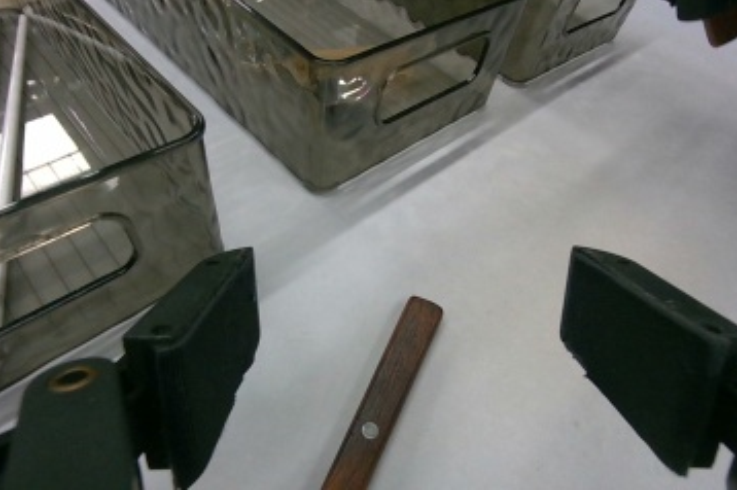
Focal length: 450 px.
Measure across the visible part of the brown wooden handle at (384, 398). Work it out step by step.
True size ≈ 1.4 cm
Edge pixels: (368, 391), (401, 406)
Size in pixels = sqrt((401 - 368)^2 + (406 - 391)^2) = 36 px
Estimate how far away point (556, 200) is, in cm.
25.6
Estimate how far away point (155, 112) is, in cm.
17.4
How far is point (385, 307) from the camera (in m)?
0.20
